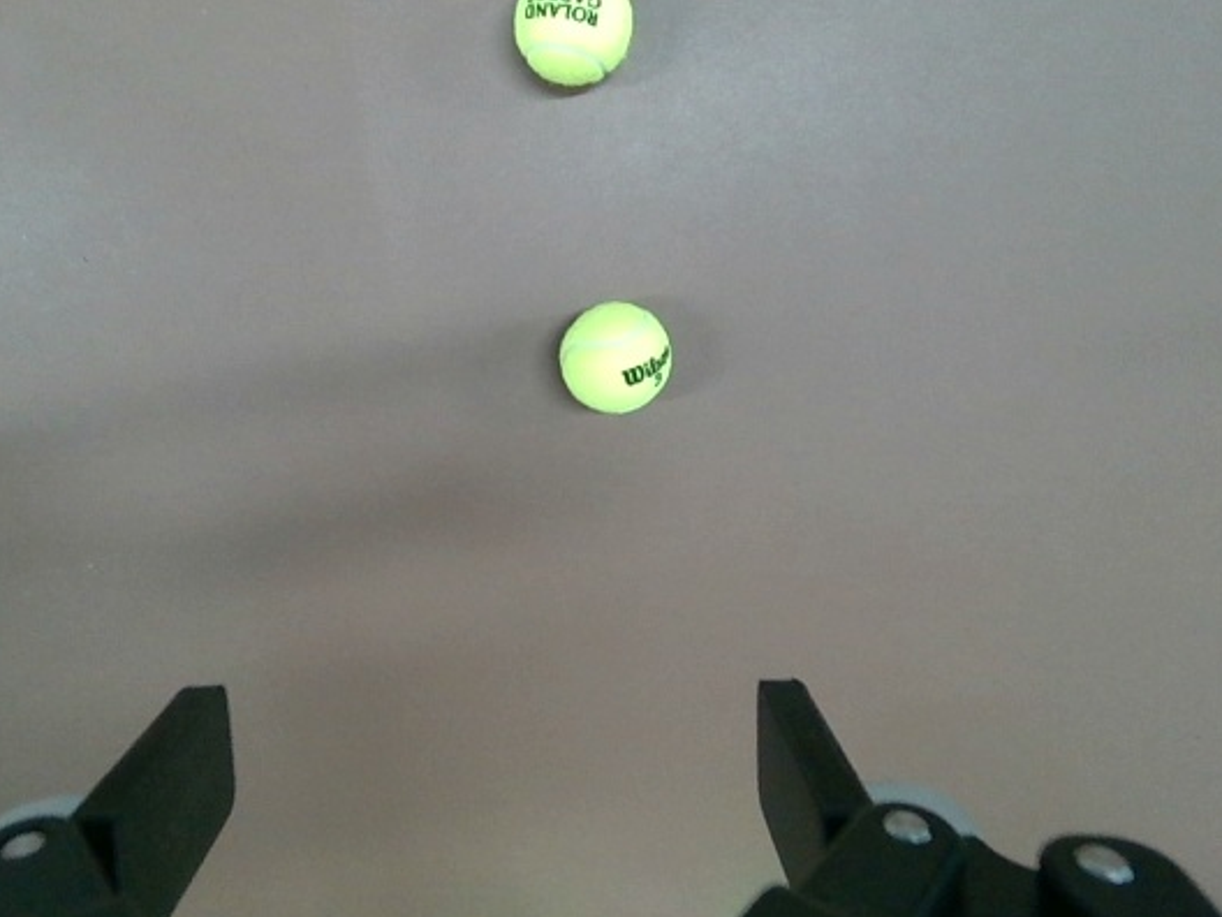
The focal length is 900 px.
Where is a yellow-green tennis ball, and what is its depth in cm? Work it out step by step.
Position in the image: (572, 21)
Opposite edges: (514, 24), (630, 24)
Span in pixels = 630 - 514 = 116 px
True span: about 6.5 cm
Distance = focal length * true span / span in pixels = 900 * 6.5 / 116 = 50.4 cm
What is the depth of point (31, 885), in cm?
9.6
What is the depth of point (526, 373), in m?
0.590
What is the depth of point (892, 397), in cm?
58.8
